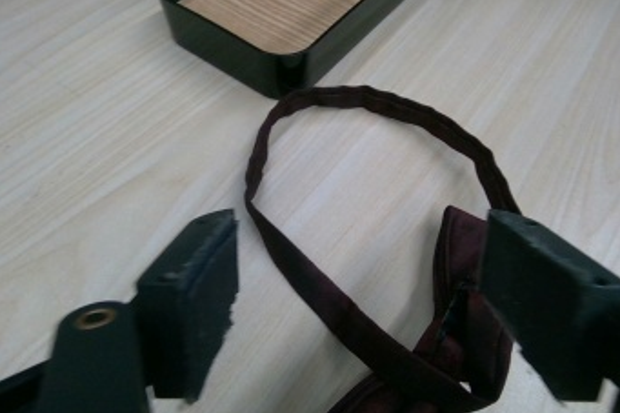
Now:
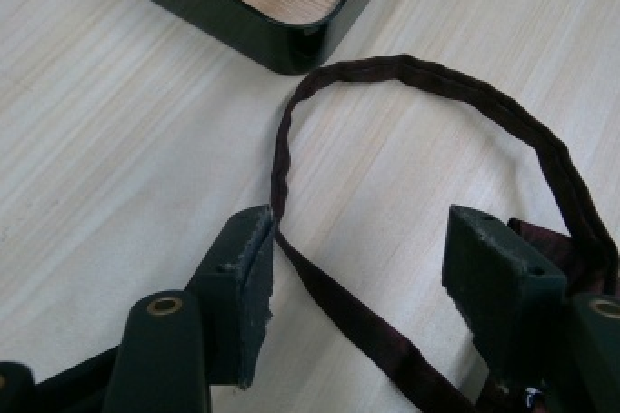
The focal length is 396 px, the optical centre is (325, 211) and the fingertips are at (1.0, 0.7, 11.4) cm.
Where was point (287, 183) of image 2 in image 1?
[263, 174]
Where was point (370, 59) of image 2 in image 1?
[338, 87]
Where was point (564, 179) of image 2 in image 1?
[490, 176]
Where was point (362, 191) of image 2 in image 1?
[325, 185]
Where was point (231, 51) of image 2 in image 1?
[235, 82]
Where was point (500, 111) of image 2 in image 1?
[443, 130]
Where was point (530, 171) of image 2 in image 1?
[471, 181]
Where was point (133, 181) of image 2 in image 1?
[144, 162]
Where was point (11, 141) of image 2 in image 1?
[59, 129]
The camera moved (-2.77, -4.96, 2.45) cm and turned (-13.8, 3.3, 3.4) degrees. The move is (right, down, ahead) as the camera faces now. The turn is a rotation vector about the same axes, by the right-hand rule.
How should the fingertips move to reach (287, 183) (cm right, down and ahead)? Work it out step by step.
Match in image 1: (263, 174)
Lens distortion: small
Without the rotation = (263, 174) rotated by (13.8, -3.3, -3.4) degrees = (230, 77)
Parallax in y = 77 - 183 = -106 px
Pixels from centre = 77 - 211 = -134 px
Depth = (focal length * move down - pixels from centre * move ahead) / parallax = (396 * (-4.96) - (-134) * 2.45) / (-106) = (-1964.16 - (-328.3)) / (-106) = -1635.86 / (-106) = 15.4 cm
Right of the camera = (x - centre x) * depth / focal length = (287 - 325) * 15.4 / 396 = -1.5 cm
Down from the camera = (y - centre y) * depth / focal length = (183 - 211) * 15.4 / 396 = -1.1 cm
From the fingertips = (right, down, depth) - fingertips = (-1.5, -1.1, 15.4) - (1.0, 0.7, 11.4) = (-2.5, -1.8, 4.0) cm
Between the fingers? no
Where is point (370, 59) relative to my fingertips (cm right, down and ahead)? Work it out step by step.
Match in image 1: (338, 87)
Lens distortion: small
Without the rotation = (338, 87) rotated by (13.8, -3.3, -3.4) degrees = (304, -29)
Parallax in y = -29 - 59 = -88 px
Pixels from centre = -29 - 211 = -240 px
Depth = (focal length * move down - pixels from centre * move ahead) / parallax = (396 * (-4.96) - (-240) * 2.45) / (-88) = (-1964.16 - (-588)) / (-88) = -1376.16 / (-88) = 15.6 cm
Right of the camera = (x - centre x) * depth / focal length = (370 - 325) * 15.6 / 396 = 1.8 cm
Down from the camera = (y - centre y) * depth / focal length = (59 - 211) * 15.6 / 396 = -6.0 cm
From the fingertips = (right, down, depth) - fingertips = (1.8, -6.0, 15.6) - (1.0, 0.7, 11.4) = (0.8, -6.7, 4.2) cm
Between the fingers? no
